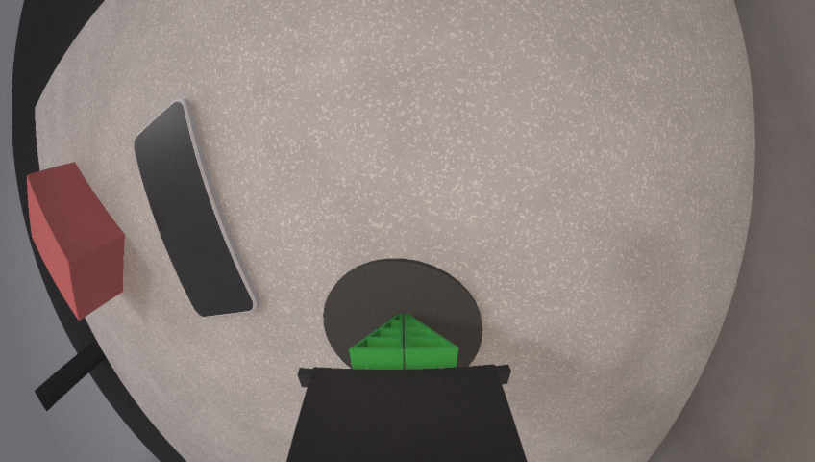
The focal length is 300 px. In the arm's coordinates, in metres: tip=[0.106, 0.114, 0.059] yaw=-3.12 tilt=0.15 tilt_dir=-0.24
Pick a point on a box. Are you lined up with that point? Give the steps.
Box: at (85, 238)
Where the gripper would land: (403, 323)
Error right in the image: about -0.290 m
Error up in the image: about 0.054 m
Image right, in the arm's axes = (cos(yaw), sin(yaw)) = (cos(-3.12), sin(-3.12)) = (-1.000, -0.022)
Image up, in the arm's axes = (-sin(yaw), cos(yaw)) = (0.022, -1.000)
Move = error right * image right + error up * image up = -0.290 * (-1.000, -0.022) + 0.054 * (0.022, -1.000) = (0.291, -0.048) m
New position = tip + move = (0.106, 0.114) + (0.291, -0.048) = (0.397, 0.066) m
Length of the move = sqrt(0.291^2 + (-0.048)^2) = 0.295 m
Lined up (within 0.02 m)? 0.295 >= 0.02, so no
